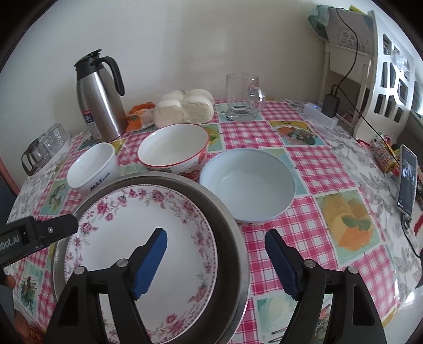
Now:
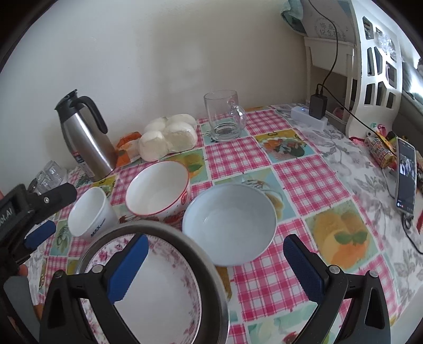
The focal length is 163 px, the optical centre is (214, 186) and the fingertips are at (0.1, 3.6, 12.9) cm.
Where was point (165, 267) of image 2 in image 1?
[173, 223]
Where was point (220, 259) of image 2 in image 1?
[238, 215]
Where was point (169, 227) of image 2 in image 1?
[186, 179]
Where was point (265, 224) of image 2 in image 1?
[282, 191]
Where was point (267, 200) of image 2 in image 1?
[288, 169]
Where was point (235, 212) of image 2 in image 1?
[253, 176]
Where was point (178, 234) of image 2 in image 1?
[197, 186]
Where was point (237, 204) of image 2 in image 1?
[256, 169]
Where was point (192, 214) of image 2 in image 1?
[210, 170]
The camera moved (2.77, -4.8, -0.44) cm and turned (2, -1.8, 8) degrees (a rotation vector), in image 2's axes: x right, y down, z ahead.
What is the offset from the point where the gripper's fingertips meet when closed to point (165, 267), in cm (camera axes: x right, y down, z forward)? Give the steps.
Match in image 1: (173, 223)
Lens distortion: too large to triangulate
Depth ~ 18.0 cm
Right of the camera ~ -6.2 cm
Down from the camera ~ 10.1 cm
From the fingertips = (right, down, depth) - fingertips = (-6.2, 10.1, 18.0) - (0.1, 3.6, 12.9) = (-6.3, 6.5, 5.1) cm
Would the fingertips close on that exact spot? no
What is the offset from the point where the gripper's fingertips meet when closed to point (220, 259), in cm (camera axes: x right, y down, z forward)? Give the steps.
Match in image 1: (238, 215)
Lens distortion: too large to triangulate
Depth ~ 17.4 cm
Right of the camera ~ 0.7 cm
Down from the camera ~ 8.4 cm
From the fingertips = (right, down, depth) - fingertips = (0.7, 8.4, 17.4) - (0.1, 3.6, 12.9) = (0.6, 4.8, 4.5) cm
Would the fingertips close on that exact spot? no
